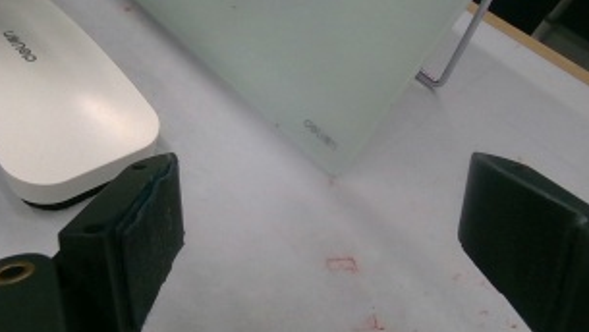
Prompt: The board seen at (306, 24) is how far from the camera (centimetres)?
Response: Approximately 21.3 centimetres.

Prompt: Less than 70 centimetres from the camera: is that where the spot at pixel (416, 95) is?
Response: Yep.

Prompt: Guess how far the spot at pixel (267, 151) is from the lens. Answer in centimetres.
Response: Approximately 21.6 centimetres.

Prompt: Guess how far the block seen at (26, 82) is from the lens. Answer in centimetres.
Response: Approximately 16.9 centimetres.

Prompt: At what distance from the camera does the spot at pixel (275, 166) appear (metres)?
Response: Approximately 0.210 metres.

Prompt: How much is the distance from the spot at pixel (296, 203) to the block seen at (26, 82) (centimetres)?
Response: Approximately 12.6 centimetres.

